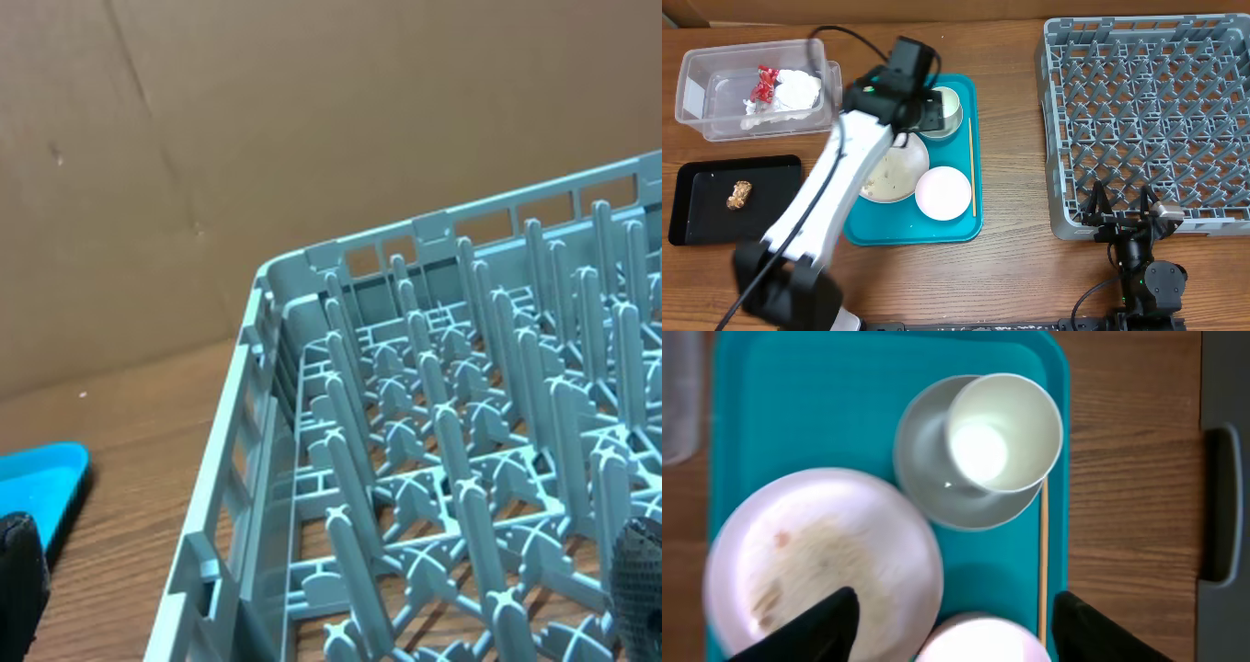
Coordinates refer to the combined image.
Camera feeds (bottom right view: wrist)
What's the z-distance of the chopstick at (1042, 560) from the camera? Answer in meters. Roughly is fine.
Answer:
0.28
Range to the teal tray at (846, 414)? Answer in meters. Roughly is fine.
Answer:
0.27
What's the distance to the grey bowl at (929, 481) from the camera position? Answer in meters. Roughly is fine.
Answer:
0.27
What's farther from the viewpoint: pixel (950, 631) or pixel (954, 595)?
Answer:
pixel (954, 595)
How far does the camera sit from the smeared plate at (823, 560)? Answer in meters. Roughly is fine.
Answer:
0.26
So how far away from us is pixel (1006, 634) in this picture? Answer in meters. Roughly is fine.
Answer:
0.24
